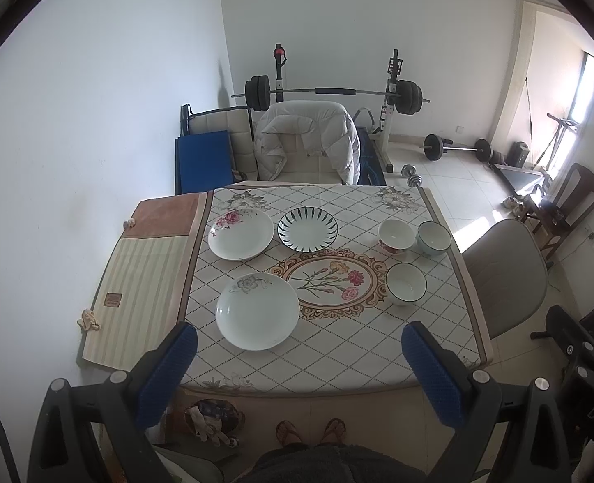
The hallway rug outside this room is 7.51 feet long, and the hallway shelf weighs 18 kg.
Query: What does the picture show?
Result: Two black arms with blue pads reach over a table set with plates and bowls, with a barbell rack and other exercise gear behind it.
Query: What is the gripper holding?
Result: The gripper isn't holding anything.
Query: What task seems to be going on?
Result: Arranging or sorting dishes
Query: So how far away from us is the spot at (x=190, y=134) in this picture? Measure in cm.
Result: roughly 127.0 cm
Query: how far away is the point at (x=338, y=353) from the camera in this shot
Measure in cm.
Result: roughly 53.1 cm
Query: Looking at this photo, what's the depth of the spot at (x=253, y=361)? Measure in cm.
Result: roughly 52.4 cm
Query: Which has more distance from the camera: the spot at (x=371, y=278) or the spot at (x=475, y=168)?
Result: the spot at (x=475, y=168)
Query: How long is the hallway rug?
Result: 7.51 feet
